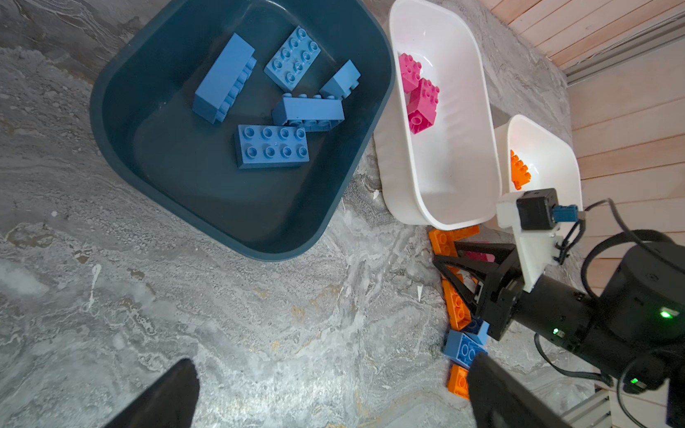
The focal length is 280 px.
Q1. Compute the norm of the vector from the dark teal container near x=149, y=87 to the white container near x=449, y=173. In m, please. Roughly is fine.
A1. 0.37 meters.

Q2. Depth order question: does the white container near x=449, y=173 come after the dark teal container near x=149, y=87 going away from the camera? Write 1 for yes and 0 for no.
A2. 1

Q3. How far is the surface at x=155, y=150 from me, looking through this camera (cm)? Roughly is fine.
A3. 21 centimeters.

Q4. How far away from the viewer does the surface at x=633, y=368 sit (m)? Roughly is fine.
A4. 0.25 meters.

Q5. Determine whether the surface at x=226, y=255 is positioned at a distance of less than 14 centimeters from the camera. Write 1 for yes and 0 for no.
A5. 0

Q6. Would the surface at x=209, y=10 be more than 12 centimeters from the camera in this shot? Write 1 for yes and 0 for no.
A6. 1

